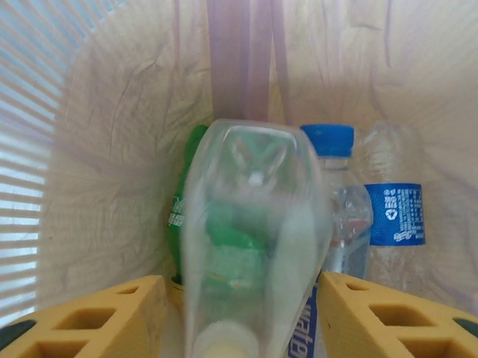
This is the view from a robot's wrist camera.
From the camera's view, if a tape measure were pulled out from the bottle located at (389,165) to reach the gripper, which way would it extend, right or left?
left

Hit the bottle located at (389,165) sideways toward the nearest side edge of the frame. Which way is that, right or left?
right

